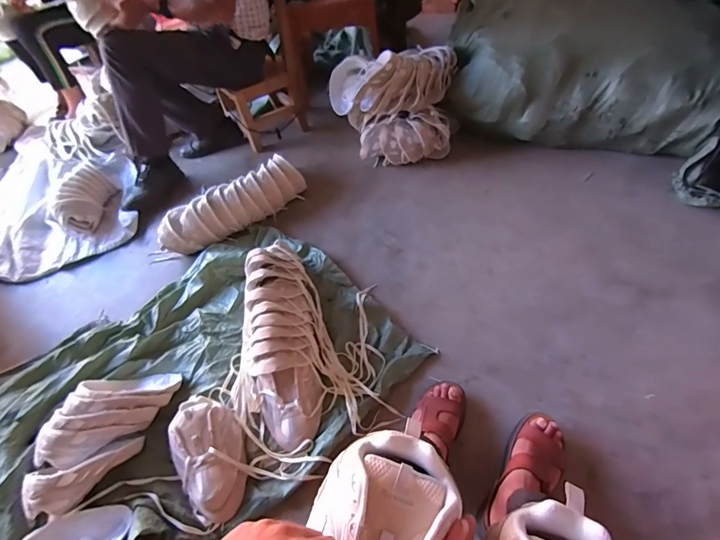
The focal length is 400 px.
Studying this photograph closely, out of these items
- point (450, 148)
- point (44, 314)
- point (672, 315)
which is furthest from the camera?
point (450, 148)

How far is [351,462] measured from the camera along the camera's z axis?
15.42 inches

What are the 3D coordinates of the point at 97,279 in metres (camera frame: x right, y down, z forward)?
(-0.866, 0.032, 1.303)

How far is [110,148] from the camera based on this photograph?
5.583 feet

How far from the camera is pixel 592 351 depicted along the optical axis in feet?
3.346

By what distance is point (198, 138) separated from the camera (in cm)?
168.8

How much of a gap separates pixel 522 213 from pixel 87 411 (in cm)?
128.8

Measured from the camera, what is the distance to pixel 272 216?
1410 mm

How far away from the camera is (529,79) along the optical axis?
4.348 feet

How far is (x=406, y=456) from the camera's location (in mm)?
403

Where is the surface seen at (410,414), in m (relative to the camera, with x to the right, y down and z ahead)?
(0.119, 0.339, 0.929)

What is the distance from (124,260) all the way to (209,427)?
79.4 cm

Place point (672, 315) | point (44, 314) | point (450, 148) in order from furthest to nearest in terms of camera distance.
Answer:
point (450, 148), point (44, 314), point (672, 315)

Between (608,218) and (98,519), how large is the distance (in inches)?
60.47

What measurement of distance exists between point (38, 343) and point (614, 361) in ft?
5.284

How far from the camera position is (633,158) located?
1413mm

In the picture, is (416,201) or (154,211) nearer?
(416,201)

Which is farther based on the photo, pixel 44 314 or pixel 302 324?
pixel 44 314

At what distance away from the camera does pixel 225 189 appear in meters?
1.305

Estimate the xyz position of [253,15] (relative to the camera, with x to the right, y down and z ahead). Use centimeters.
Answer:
(-36.4, -86.9, 135.1)

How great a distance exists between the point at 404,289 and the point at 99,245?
108.8cm

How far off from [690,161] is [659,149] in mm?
102

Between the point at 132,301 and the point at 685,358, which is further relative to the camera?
the point at 132,301
